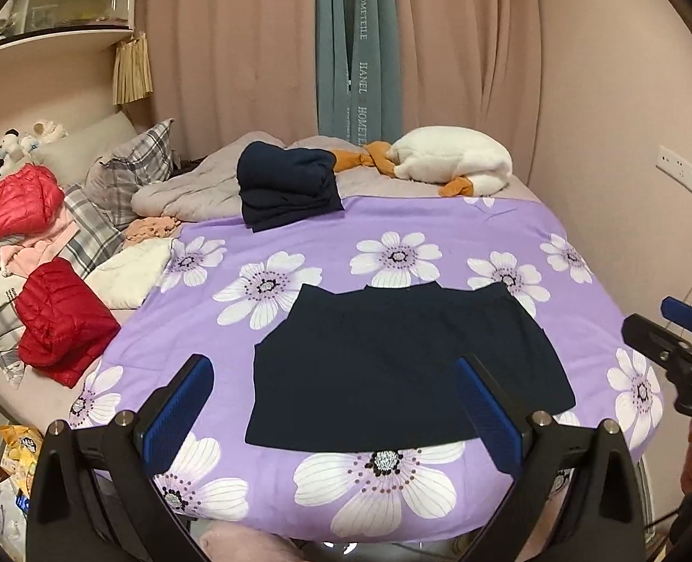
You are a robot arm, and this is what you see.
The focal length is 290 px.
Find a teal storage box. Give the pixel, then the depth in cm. I don't see the teal storage box anywhere in the frame.
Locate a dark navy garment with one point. (401, 367)
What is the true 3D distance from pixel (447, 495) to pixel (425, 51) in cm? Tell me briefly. 171.4 cm or so.
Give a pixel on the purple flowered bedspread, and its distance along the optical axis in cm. (453, 231), 84.0 cm
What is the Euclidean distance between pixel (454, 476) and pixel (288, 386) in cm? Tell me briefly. I get 29.4 cm.
